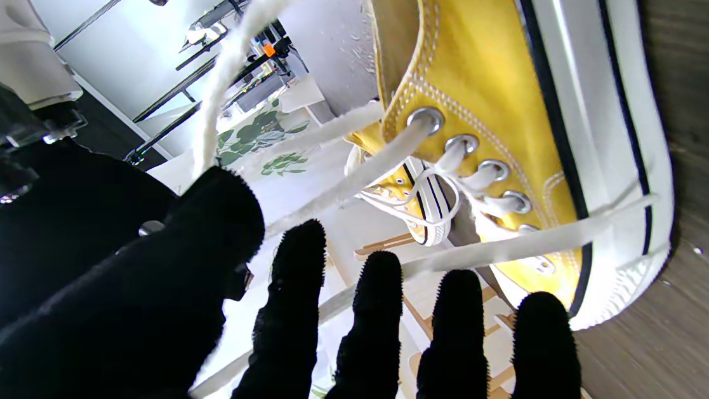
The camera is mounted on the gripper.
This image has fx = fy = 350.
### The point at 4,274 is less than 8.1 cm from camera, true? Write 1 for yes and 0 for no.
0

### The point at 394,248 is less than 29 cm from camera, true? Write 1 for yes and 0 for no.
0

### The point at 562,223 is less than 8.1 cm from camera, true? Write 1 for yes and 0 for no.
0

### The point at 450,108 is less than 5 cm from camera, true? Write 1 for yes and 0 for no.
0

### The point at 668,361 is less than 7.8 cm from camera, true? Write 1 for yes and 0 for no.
0

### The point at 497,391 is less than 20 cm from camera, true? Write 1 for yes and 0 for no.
0

